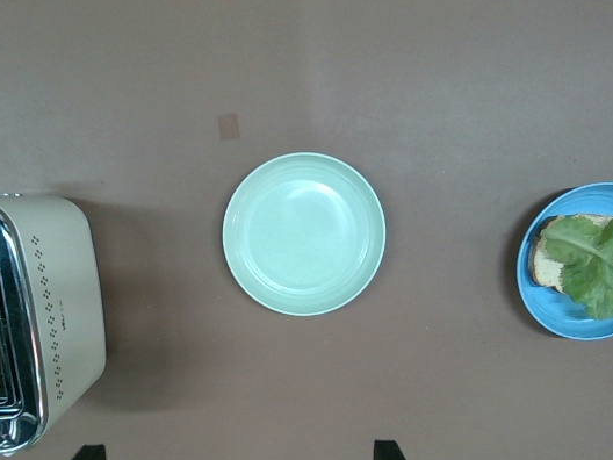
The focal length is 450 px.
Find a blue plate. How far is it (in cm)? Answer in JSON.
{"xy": [585, 323], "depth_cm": 58.3}
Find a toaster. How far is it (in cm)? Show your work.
Location: (59, 313)
Opposite edges: (1, 194), (1, 454)
Apparent span = 454 - 194 = 260 px
Real span ~ 25.1 cm
Depth = focal length * real span / apparent span = 450 * 25.1 / 260 = 43.4 cm
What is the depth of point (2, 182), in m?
0.563
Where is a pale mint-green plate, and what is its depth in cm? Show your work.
Location: (304, 232)
Opposite edges: (222, 234), (386, 234)
Apparent span = 386 - 222 = 164 px
Real span ~ 20.2 cm
Depth = focal length * real span / apparent span = 450 * 20.2 / 164 = 55.4 cm
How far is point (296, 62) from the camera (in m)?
0.537
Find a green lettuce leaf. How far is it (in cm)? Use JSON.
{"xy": [600, 264], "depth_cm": 53.8}
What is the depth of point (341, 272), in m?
0.574
